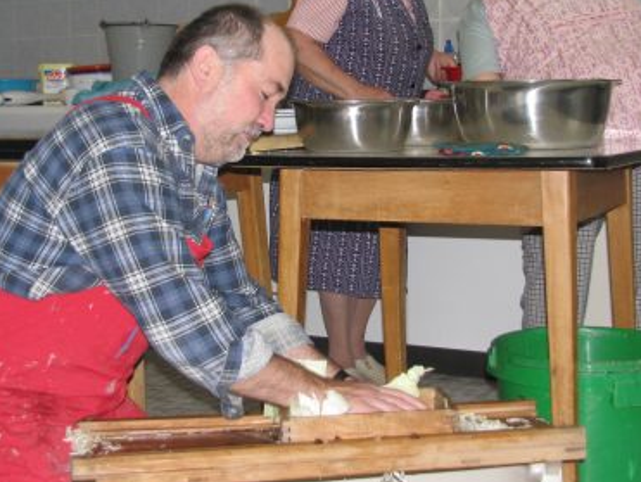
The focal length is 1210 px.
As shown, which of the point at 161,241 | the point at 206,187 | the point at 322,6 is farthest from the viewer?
the point at 322,6

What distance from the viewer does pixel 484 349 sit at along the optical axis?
12.4 feet

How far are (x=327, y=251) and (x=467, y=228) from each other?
1.77 feet

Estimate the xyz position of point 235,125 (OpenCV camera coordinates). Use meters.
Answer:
(-0.12, -0.17, 1.76)

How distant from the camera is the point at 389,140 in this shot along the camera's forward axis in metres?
2.42

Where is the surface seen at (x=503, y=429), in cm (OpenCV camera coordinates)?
(23, 24, 153)

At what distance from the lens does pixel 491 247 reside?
12.2ft

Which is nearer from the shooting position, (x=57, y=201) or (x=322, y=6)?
(x=57, y=201)

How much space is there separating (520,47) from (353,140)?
1.84 ft

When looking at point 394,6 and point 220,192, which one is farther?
point 394,6

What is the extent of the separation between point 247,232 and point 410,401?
1490 millimetres

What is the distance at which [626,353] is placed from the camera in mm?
2398

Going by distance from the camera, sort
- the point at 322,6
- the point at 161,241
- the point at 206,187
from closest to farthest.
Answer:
the point at 161,241 < the point at 206,187 < the point at 322,6

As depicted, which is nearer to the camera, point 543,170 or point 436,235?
point 543,170

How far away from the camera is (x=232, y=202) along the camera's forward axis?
4.14 metres

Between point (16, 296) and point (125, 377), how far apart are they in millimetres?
241

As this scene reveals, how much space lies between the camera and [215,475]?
1364 millimetres

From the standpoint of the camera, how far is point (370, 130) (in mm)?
2400

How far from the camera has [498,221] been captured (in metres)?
2.15

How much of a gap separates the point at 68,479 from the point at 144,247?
1.19 feet

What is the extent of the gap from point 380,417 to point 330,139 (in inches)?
40.7

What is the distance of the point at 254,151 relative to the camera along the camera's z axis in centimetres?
251

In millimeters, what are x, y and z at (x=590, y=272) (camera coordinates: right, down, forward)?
(662, 76, 2998)
